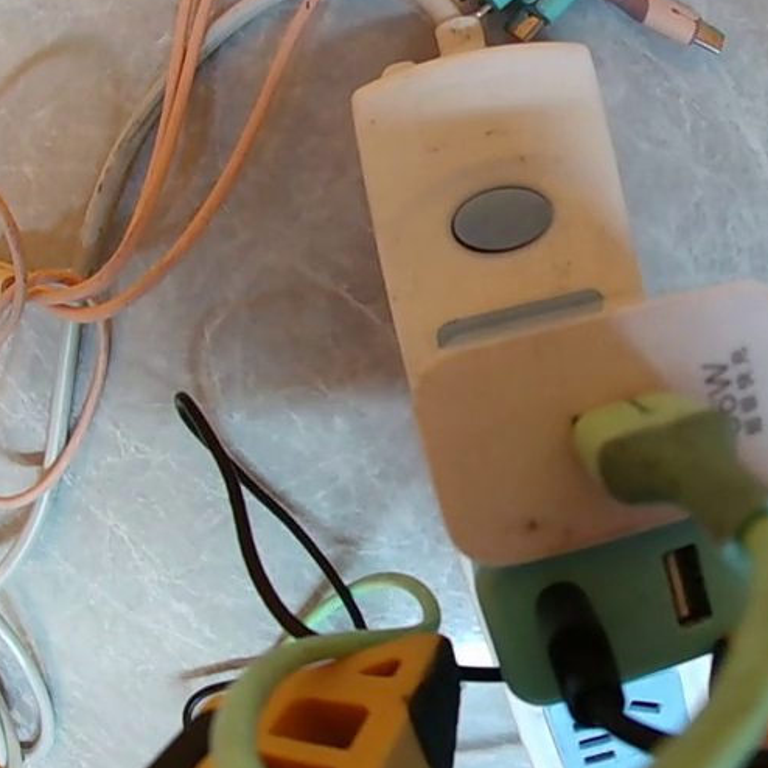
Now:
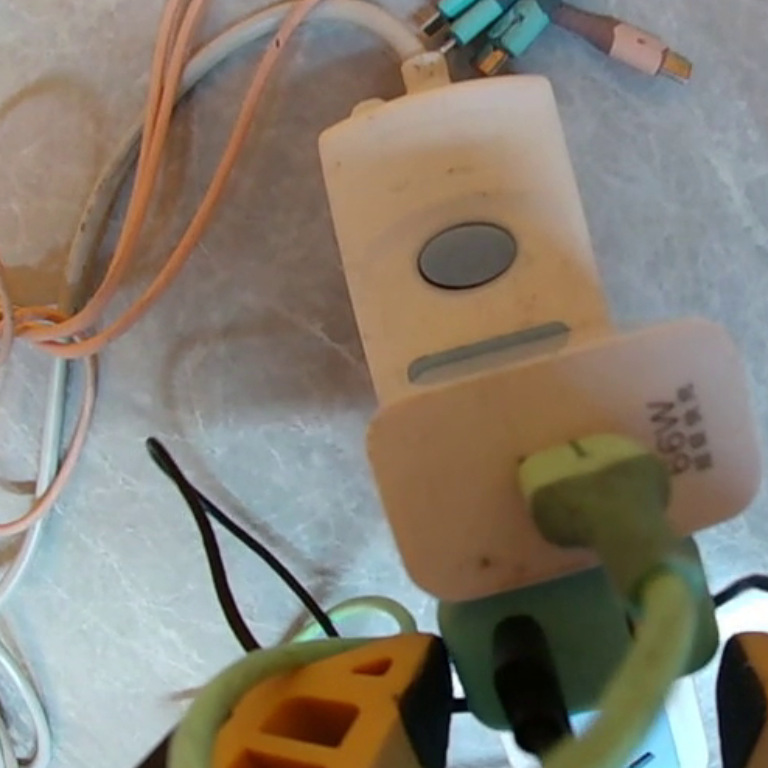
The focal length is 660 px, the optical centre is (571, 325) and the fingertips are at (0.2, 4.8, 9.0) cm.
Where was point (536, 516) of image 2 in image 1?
[603, 470]
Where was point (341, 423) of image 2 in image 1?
[364, 385]
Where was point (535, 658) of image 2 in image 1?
[588, 624]
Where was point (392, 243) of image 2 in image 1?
[426, 204]
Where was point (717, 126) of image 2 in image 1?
[746, 94]
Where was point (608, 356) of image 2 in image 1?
[663, 315]
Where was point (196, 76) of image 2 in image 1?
[221, 37]
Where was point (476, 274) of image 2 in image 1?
[511, 238]
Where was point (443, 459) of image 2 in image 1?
[499, 413]
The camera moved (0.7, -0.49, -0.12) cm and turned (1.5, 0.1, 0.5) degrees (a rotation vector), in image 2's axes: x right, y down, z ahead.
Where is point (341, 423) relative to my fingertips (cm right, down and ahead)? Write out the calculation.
Match in image 1: (364, 385)
Lens distortion: too large to triangulate
Estimated depth ~ 15.4 cm
Right of the camera ~ -5.7 cm
Down from the camera ~ 2.4 cm
Offset = (right, down, depth) - fingertips = (-5.7, 2.4, 15.4) - (0.2, 4.8, 9.0) = (-5.9, -2.4, 6.4) cm
Between the fingers? no
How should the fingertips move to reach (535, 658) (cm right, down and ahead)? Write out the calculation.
Match in image 1: (588, 624)
Lens distortion: too large to triangulate
Estimated depth ~ 8.8 cm
Right of the camera ~ -0.5 cm
Down from the camera ~ 4.9 cm
Offset = (right, down, depth) - fingertips = (-0.5, 4.9, 8.8) - (0.2, 4.8, 9.0) = (-0.7, 0.1, -0.2) cm
Between the fingers? yes
